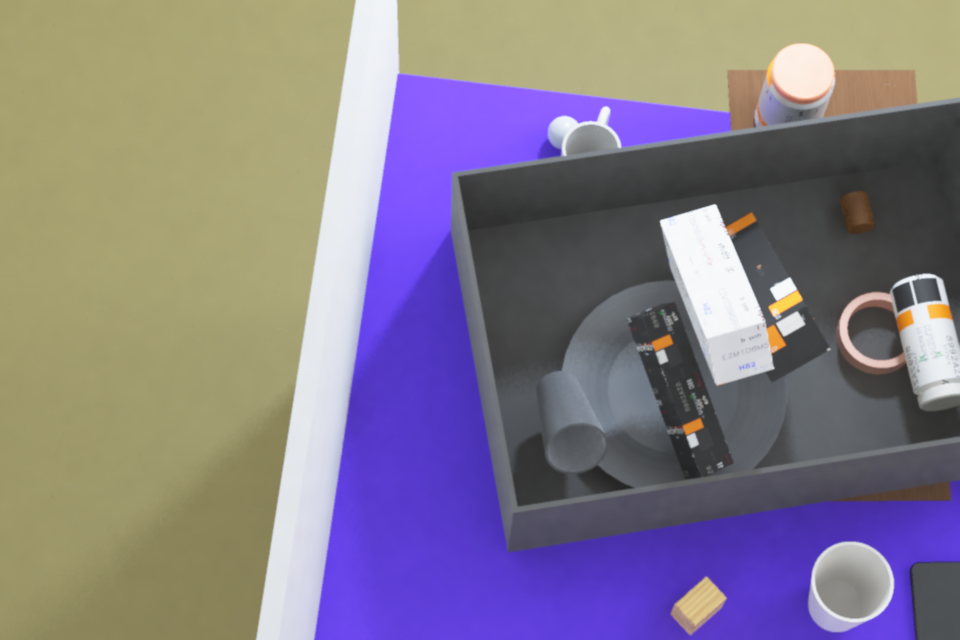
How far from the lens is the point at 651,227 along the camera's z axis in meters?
2.756

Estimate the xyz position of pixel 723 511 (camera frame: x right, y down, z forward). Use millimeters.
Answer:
(275, 216, 2610)

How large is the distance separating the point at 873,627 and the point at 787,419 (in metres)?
0.258

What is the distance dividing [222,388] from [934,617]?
4.385ft

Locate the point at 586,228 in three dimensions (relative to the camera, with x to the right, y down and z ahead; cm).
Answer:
(12.7, -10.9, 275.4)

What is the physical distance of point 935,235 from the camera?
2.760m

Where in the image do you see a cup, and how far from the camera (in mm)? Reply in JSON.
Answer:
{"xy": [569, 425], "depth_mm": 2534}

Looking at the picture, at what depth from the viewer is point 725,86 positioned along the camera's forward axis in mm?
3745

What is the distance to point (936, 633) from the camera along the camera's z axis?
8.495 ft

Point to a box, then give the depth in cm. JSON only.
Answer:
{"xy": [680, 390], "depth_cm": 258.9}

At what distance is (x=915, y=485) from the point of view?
8.686ft

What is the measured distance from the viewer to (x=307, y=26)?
12.358 ft

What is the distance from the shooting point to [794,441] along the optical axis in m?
2.668

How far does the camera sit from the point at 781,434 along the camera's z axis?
267.1cm

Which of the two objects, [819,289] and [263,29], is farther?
[263,29]

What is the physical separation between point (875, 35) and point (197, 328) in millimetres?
1202

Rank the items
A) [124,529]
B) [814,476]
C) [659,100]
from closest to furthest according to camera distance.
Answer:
[814,476] → [124,529] → [659,100]

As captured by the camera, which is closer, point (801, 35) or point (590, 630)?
point (590, 630)

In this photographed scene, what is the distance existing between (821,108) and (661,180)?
205mm
